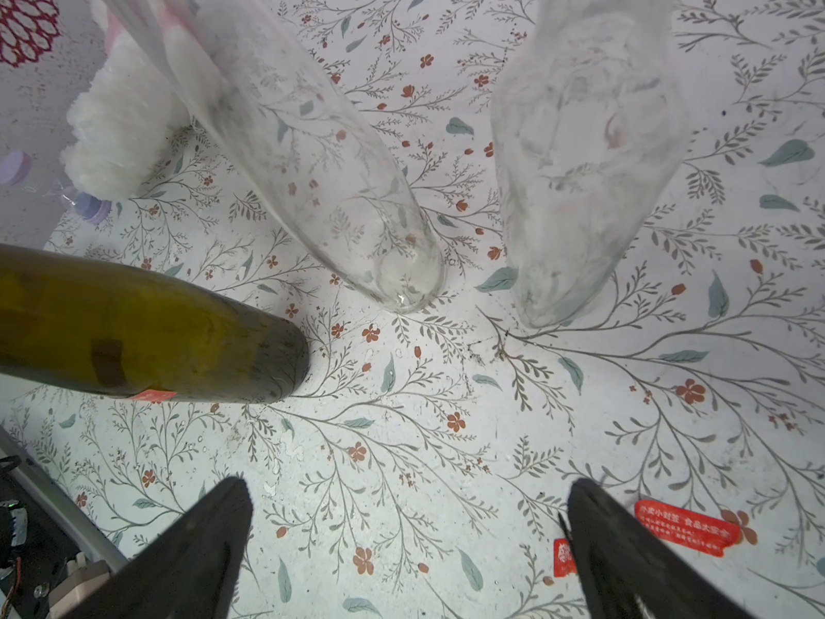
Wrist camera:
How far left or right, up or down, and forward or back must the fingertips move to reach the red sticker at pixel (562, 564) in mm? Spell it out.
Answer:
One hundred three millimetres right, one hundred sixty-three millimetres down and seventy-four millimetres forward
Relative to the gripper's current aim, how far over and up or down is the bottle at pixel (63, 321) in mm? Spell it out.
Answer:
One hundred seventy-seven millimetres left and two millimetres up
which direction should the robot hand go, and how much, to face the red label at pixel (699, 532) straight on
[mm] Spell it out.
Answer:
One hundred eighty-three millimetres right and one hundred thirty-one millimetres down
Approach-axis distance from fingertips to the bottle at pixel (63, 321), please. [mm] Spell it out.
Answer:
Eighty-nine millimetres
